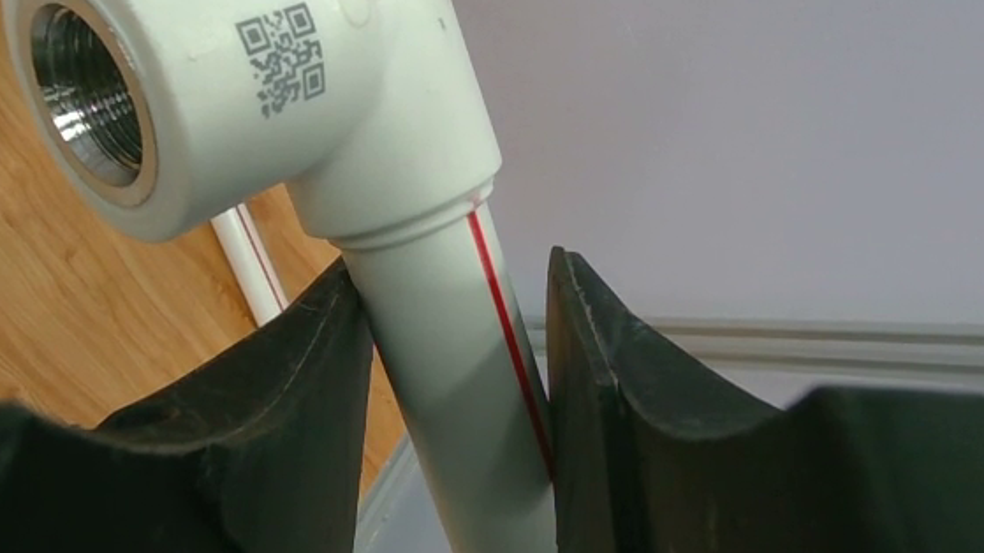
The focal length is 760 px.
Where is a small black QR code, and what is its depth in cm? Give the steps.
Location: (279, 36)
Opposite edges: (272, 13), (298, 101)
Size in the image = √((298 - 272)² + (101 - 13)²) = 92 px
Real size ≈ 1.1 cm
Distance = focal length · real size / size in the image = 760 · 1.1 / 92 = 9.1 cm
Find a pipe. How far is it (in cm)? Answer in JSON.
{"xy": [247, 265], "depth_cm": 52.5}
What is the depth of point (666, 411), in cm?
7.3
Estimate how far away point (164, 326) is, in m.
0.491
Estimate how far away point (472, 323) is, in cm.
11.9
